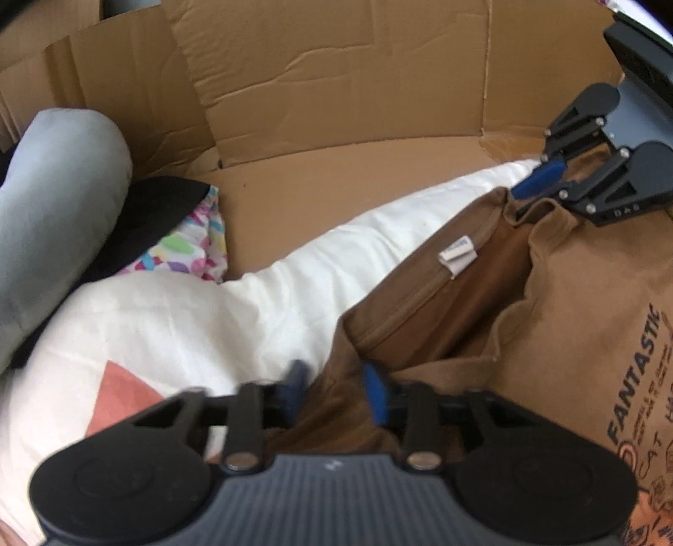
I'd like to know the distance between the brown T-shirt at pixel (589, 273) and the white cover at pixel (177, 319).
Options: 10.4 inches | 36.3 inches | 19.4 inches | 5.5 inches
10.4 inches
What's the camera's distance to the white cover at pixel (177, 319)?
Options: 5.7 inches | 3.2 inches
5.7 inches
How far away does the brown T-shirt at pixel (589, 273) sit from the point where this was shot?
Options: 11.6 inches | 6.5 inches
6.5 inches
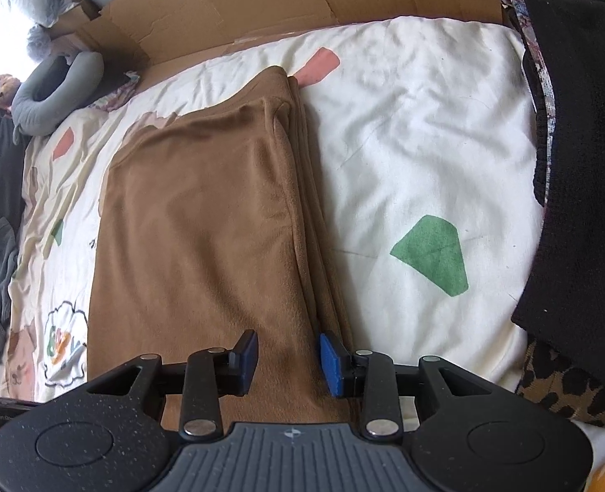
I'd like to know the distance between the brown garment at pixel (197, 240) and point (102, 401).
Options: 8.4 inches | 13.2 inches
8.4 inches
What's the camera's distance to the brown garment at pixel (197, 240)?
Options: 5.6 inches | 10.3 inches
10.3 inches
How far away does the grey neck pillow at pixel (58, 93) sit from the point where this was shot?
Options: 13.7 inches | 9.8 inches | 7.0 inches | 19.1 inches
19.1 inches
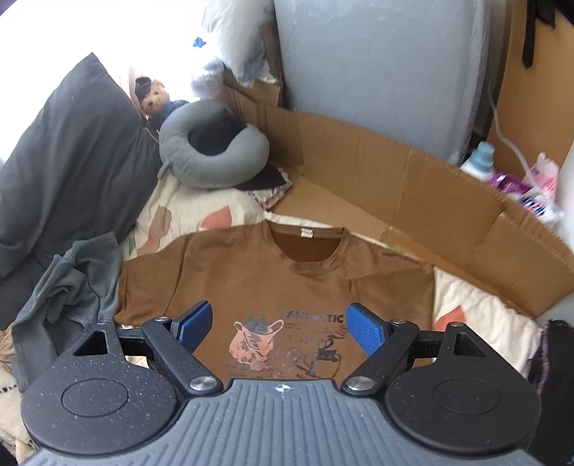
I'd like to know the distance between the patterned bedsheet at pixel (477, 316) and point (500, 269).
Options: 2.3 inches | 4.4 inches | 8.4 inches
4.4 inches
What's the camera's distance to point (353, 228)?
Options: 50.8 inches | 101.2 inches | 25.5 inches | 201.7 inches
25.5 inches
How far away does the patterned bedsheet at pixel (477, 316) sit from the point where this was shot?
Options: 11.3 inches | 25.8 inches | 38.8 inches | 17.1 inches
17.1 inches
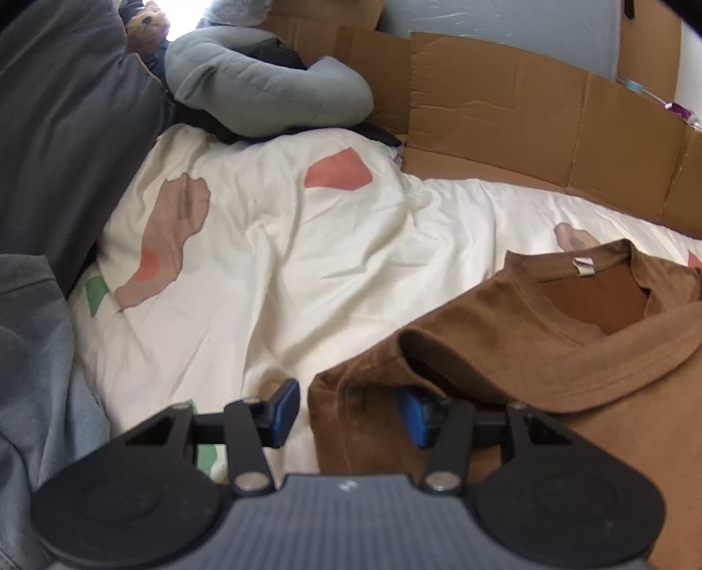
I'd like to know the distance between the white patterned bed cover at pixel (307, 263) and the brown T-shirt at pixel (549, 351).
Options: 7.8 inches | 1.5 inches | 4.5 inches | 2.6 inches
7.8 inches
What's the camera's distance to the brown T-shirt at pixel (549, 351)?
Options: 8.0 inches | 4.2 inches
8.0 inches
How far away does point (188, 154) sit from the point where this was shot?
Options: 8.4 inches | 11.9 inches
11.9 inches
